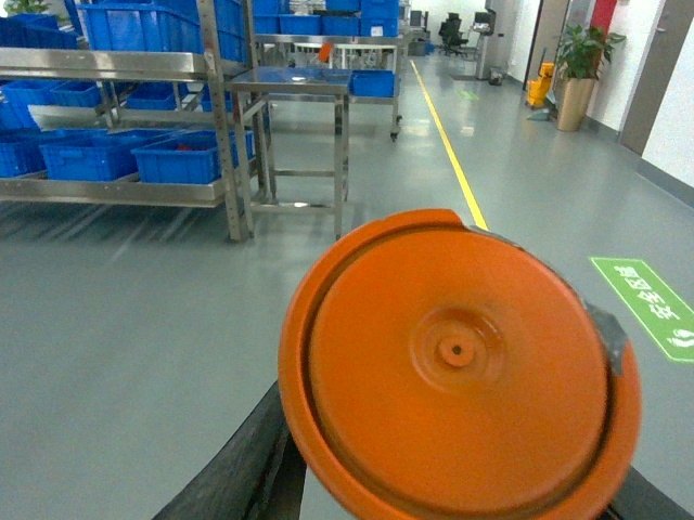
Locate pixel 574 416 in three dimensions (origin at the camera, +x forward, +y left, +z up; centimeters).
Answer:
(6.5, -3.3, -2.2)

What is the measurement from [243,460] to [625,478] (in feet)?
0.188

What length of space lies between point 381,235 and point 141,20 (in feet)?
6.588

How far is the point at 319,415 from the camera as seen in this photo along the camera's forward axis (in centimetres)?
6.6

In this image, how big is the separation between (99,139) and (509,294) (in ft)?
9.068

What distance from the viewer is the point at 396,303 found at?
0.067m

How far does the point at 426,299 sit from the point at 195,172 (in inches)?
82.33

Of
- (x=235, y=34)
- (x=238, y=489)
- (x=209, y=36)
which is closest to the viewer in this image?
(x=238, y=489)

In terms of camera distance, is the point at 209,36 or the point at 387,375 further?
the point at 209,36

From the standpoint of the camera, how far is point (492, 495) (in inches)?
2.49

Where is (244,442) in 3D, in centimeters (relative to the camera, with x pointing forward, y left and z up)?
(6.9, 1.7, -2.7)

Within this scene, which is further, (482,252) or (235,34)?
(235,34)

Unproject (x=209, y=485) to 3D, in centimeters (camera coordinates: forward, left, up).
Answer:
(6.2, 2.1, -3.1)

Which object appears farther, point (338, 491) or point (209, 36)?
point (209, 36)

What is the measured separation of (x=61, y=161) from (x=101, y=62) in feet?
1.871

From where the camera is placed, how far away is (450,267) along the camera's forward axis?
6.7 centimetres

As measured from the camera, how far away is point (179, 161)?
1956 mm

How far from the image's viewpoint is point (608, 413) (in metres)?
0.065

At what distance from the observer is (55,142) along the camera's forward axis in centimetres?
225.0

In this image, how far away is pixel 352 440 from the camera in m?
0.065

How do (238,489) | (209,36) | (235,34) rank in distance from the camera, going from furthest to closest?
1. (235,34)
2. (209,36)
3. (238,489)

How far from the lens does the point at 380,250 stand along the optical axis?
2.70 inches

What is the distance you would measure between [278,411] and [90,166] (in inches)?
91.91
